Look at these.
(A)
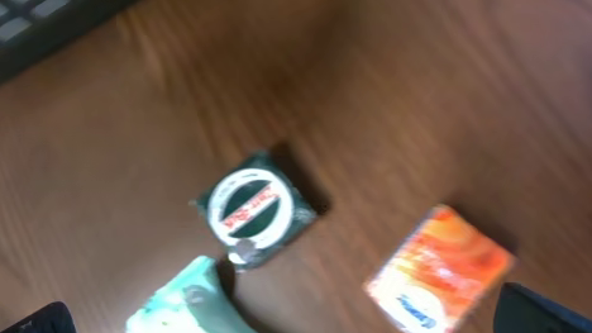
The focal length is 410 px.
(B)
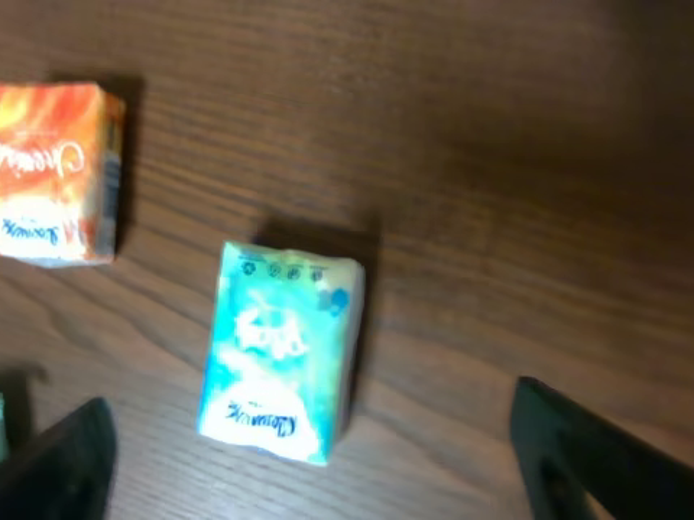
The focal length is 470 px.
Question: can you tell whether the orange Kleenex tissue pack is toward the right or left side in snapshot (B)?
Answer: left

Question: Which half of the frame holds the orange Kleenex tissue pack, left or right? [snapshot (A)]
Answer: right

